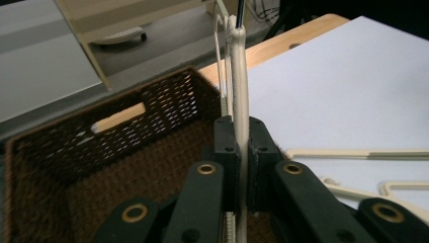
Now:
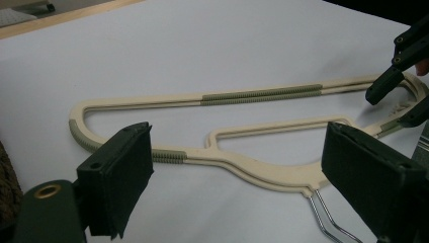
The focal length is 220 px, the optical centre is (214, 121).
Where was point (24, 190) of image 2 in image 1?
hidden
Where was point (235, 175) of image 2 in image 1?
hidden
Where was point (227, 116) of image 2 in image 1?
[389, 170]
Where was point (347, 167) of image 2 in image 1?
on the gripper
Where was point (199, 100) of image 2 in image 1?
[367, 156]
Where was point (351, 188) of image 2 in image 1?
on the gripper
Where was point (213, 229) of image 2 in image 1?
out of view
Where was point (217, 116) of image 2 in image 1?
[382, 169]
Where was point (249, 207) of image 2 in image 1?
out of view
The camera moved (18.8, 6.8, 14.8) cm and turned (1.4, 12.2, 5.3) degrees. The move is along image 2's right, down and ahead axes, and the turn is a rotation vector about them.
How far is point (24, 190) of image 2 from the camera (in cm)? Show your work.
Same point in image 1: hidden, so can't triangulate
Estimated depth ≈ 17.5 cm
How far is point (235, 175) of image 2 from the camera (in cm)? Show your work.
Same point in image 1: hidden, so can't triangulate
Estimated depth ≈ 19.2 cm
